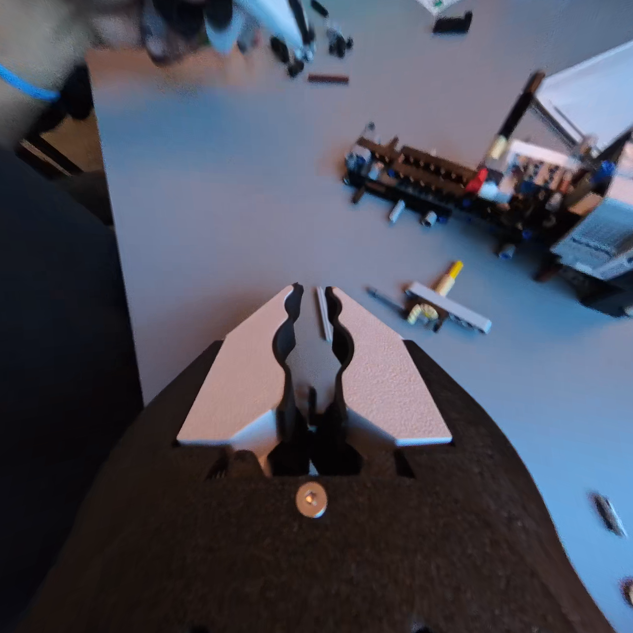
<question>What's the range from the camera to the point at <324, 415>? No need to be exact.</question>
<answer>17 centimetres</answer>
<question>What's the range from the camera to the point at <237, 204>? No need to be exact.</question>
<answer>23 centimetres</answer>
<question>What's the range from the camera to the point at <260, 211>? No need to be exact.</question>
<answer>22 centimetres</answer>
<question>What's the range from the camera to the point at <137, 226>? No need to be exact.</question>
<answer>23 centimetres</answer>
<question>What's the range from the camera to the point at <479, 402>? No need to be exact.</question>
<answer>16 centimetres</answer>
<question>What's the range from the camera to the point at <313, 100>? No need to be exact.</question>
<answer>25 centimetres</answer>
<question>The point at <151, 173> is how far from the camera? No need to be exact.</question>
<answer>25 centimetres</answer>
